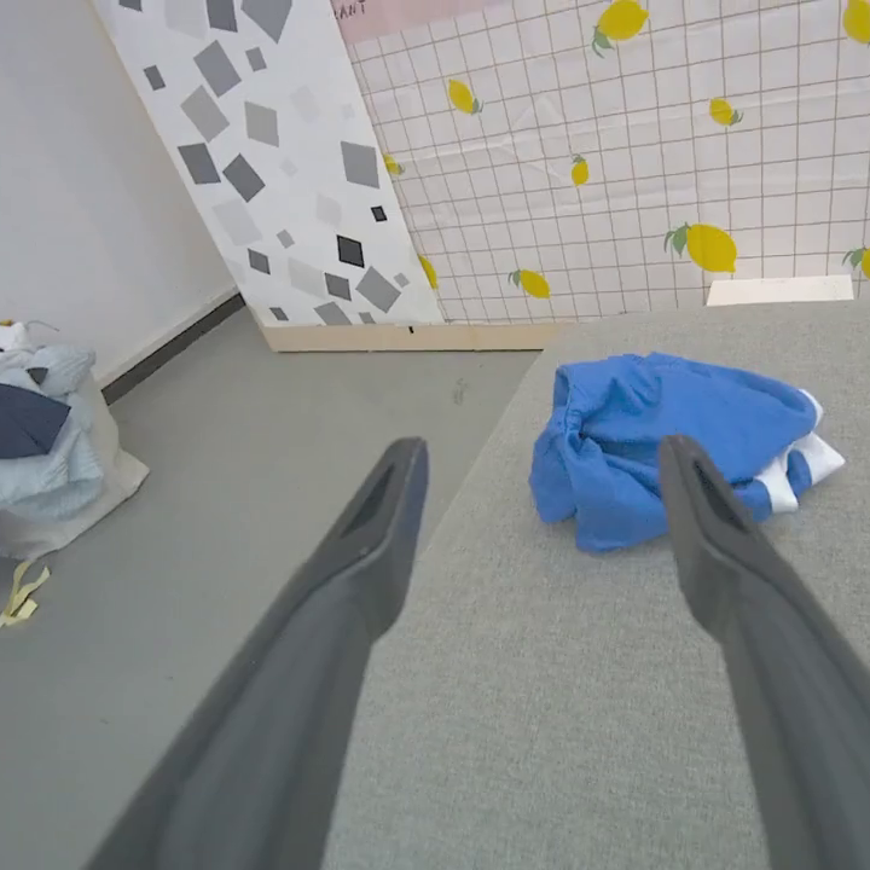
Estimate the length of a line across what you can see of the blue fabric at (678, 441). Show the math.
Actual size ≈ 15.2 cm
Edge pixels: (532, 467), (816, 418)
Size in the image = √((816 - 532)² + (467 - 418)²) = 288 px
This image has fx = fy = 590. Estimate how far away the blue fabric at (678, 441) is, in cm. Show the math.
Depth = focal length × actual size / size in the image = 590 × 15.2 / 288 = 31.1 cm
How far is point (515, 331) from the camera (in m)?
1.224
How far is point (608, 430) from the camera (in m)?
0.326
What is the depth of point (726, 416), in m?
0.310
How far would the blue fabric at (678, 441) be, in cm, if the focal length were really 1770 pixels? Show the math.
Depth = focal length × actual size / size in the image = 1770 × 15.2 / 288 = 93.4 cm
